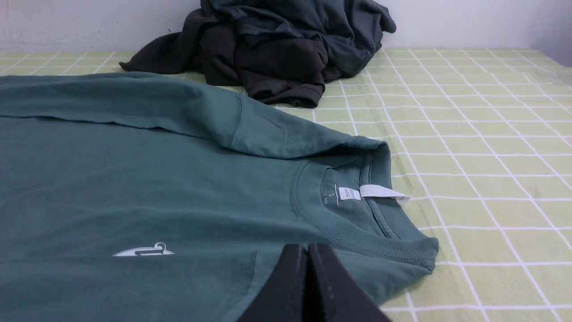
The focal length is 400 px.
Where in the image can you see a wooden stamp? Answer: I'd need a view that shows the wooden stamp, and this one doesn't.
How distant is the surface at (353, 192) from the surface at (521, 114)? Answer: Around 288 millimeters.
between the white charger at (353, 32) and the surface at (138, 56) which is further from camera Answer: No white charger in view, so I can't say.
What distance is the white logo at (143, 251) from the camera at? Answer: Around 318 millimeters.
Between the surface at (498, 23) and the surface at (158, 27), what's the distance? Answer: Around 606 millimeters.
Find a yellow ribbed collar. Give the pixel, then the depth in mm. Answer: The camera can't see the yellow ribbed collar from here.
